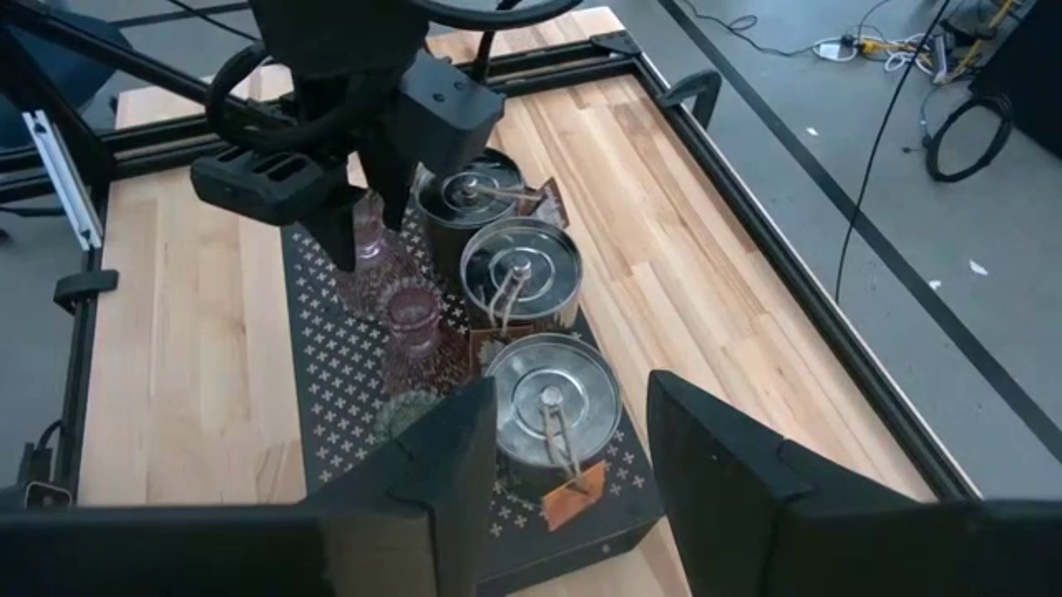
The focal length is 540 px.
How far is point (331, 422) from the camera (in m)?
0.366
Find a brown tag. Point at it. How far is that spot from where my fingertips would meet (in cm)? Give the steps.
Where the fingertips would meet: pixel (579, 392), depth ≈ 10.9 cm
Brown tag: pixel (566, 499), depth ≈ 27.7 cm
Forward = object depth - fingertip depth = 27.7 - 10.9 = 16.8 cm
Right of the fingertips ≈ 1.0 cm
Down from the fingertips ≈ 8.4 cm
Total distance = sqrt(forward^2 + right^2 + down^2) = sqrt(16.8^2 + 1.0^2 + 8.4^2) = 18.8 cm
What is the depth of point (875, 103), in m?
2.120
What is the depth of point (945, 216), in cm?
179.6
